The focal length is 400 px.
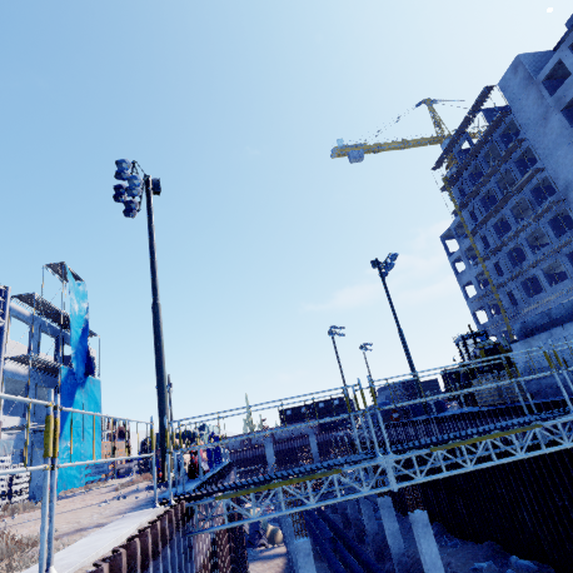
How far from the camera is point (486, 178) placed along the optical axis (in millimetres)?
49702

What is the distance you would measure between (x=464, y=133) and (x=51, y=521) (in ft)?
198

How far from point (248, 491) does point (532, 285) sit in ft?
173

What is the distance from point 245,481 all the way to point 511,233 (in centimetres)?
4795

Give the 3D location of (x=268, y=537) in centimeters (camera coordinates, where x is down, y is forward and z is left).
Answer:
(2242, 3917, 176)

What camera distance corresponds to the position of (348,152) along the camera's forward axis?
75447mm

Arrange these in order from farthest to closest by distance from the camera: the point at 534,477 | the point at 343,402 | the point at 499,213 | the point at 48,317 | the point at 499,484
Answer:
the point at 343,402 → the point at 499,213 → the point at 48,317 → the point at 499,484 → the point at 534,477

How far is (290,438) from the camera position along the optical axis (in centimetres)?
7268

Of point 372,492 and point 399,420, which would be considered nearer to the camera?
point 372,492

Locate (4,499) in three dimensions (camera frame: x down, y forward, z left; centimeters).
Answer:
(831, 1652, 1120)

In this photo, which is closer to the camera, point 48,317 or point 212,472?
point 212,472

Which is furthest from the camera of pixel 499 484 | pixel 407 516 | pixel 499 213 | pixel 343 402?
pixel 343 402

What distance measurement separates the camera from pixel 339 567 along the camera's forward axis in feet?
76.2

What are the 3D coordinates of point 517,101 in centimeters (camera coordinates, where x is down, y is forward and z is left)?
(-2072, 4339, -2562)

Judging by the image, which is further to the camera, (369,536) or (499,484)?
(369,536)

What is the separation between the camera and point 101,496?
52.4 feet

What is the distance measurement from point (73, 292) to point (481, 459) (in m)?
29.2

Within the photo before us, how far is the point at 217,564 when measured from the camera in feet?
34.4

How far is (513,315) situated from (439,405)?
25.2 meters

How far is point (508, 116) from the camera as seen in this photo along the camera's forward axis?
45.1m

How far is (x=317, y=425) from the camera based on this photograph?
242 ft

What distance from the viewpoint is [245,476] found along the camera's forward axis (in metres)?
64.0

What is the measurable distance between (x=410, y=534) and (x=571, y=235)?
32.0 m
